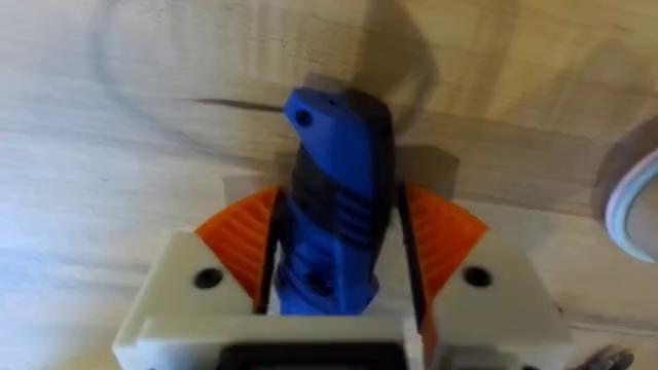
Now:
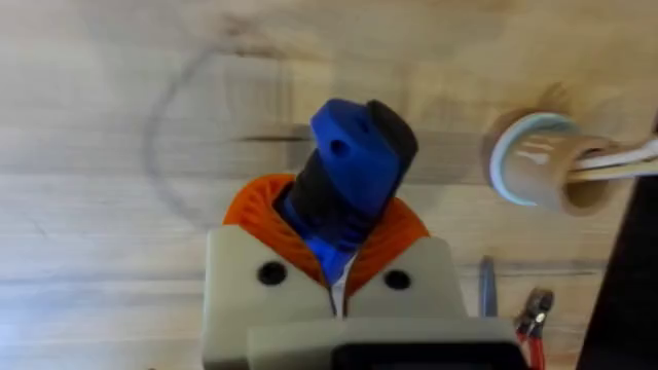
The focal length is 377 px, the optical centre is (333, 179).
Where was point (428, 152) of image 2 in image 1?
[509, 158]
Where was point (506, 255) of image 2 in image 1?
[583, 305]
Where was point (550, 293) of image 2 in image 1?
[630, 355]
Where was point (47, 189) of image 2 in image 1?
out of view
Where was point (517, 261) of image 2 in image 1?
[597, 314]
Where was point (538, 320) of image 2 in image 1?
out of view
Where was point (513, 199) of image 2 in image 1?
[628, 248]
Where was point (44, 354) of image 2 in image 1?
out of view
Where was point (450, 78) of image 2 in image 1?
[590, 37]
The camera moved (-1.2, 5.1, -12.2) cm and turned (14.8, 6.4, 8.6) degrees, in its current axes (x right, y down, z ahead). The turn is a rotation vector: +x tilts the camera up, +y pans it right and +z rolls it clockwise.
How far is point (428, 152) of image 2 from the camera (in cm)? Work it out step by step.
Same point in image 1: (509, 158)
Lens distortion: small
With the camera's turn undone = (509, 158) rotated by (-14.8, -6.4, -8.6) degrees = (464, 232)
Disparity in y = 232 − 152 = 80 px
Pixels from centre = 232 − 179 = 53 px
Depth = (focal length × move down − pixels from centre × move ahead) / disparity = (377 × 5.1 − 53 × (-12.2)) / 80 = (1922.7 − (-646.6)) / 80 = 2569.3 / 80 = 32.1 cm
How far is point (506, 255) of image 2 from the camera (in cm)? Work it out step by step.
Same point in image 1: (583, 305)
Lens distortion: small
With the camera's turn undone = (583, 305) rotated by (-14.8, -6.4, -8.6) degrees = (574, 372)
Disparity in y = 372 − 255 = 117 px
Pixels from centre = 372 − 179 = 193 px
Depth = (focal length × move down − pixels from centre × move ahead) / disparity = (377 × 5.1 − 193 × (-12.2)) / 117 = (1922.7 − (-2354.6)) / 117 = 4277.3 / 117 = 36.6 cm
